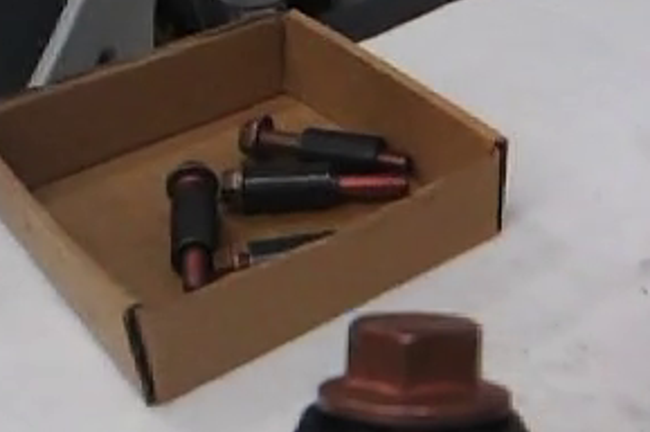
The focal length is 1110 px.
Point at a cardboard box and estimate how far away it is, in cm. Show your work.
Position in the image: (70, 158)
Edge pixels: (43, 271), (414, 83)
Size in the image = √((414 − 43)² + (271 − 83)²) = 416 px
True size ≈ 16.6 cm
Distance from the camera = focal length × true size ÷ size in the image = 1110 × 16.6 ÷ 416 = 44.3 cm
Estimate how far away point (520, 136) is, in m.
0.490
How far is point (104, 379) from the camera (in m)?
0.381
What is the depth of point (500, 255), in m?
0.419
